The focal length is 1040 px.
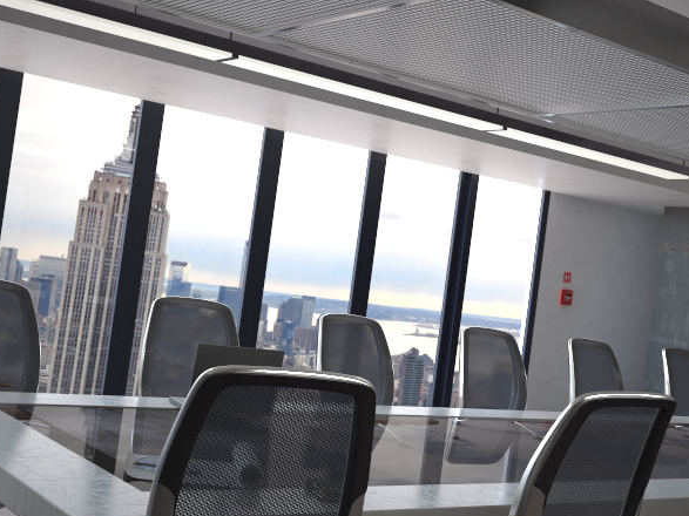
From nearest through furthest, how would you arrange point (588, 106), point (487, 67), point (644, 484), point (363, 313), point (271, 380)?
point (271, 380), point (644, 484), point (487, 67), point (588, 106), point (363, 313)

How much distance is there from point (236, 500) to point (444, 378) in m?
8.29

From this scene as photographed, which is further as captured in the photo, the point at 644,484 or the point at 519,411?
the point at 519,411

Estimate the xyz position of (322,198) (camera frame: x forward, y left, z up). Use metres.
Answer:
(9.58, 0.20, 0.54)

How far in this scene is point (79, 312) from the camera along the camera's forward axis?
8.37 meters

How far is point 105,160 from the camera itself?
331 inches

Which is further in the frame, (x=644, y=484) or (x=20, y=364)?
(x=20, y=364)

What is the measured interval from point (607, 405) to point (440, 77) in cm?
238

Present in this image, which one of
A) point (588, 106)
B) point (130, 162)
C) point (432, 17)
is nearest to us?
point (432, 17)

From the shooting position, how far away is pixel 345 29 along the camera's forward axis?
13.2 feet

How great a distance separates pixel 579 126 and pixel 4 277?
4.68 meters

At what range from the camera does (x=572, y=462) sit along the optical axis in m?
2.80

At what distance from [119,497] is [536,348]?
8.92 metres

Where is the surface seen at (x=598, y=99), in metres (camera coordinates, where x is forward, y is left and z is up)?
(4.66, -1.15, 0.72)

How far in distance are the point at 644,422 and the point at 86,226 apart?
6.22 meters

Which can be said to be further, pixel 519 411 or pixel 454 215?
pixel 454 215

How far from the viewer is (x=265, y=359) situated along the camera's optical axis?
168 inches

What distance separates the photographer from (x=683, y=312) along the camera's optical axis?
1054 cm

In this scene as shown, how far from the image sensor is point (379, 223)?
9973 mm

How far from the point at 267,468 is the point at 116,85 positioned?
589cm

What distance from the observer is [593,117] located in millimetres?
5145

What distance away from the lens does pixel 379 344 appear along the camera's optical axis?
558 centimetres

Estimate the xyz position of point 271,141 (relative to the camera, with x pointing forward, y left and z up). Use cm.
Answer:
(923, 64, 103)
